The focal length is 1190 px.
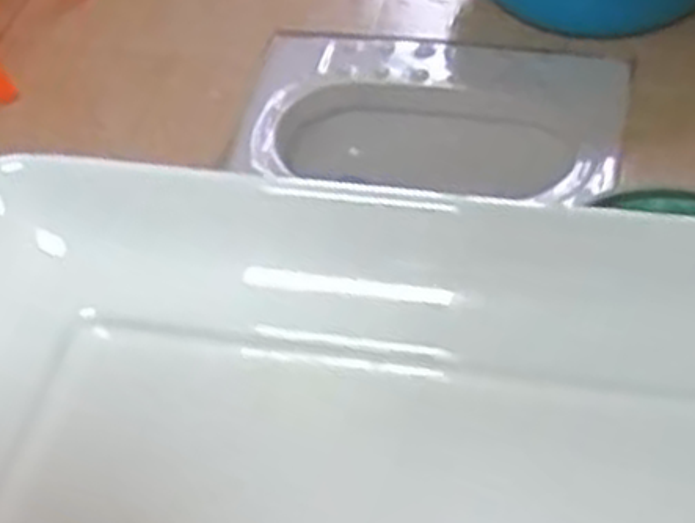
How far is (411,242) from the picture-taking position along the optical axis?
0.455m

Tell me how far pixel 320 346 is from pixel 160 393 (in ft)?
0.205

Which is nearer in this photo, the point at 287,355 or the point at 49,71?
the point at 287,355

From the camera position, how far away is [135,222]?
0.478 m

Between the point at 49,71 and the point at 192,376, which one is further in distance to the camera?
the point at 49,71

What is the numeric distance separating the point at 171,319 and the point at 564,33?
4.801 ft

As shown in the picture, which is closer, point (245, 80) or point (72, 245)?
point (72, 245)

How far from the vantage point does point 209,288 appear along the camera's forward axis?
0.467 metres

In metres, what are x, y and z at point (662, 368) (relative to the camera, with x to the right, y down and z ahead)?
(0.114, 0.039, 0.428)

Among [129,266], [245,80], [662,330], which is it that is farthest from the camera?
[245,80]

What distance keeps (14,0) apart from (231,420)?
1722 mm

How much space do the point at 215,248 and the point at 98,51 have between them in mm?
1533

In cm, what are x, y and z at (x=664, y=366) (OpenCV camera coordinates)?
(11.4, 3.8, 42.8)

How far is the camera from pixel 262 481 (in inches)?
16.96

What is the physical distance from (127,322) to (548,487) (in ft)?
0.571

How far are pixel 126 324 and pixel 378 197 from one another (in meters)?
0.110

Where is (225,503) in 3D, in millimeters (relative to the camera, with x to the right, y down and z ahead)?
(-43, 85, 428)

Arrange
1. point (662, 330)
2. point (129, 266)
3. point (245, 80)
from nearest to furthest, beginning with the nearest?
point (662, 330), point (129, 266), point (245, 80)

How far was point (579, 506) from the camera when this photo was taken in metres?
0.410

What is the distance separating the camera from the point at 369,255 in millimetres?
455

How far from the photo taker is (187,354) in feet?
1.512

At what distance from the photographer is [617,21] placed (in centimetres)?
174.5

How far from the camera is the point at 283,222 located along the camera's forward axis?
468 millimetres
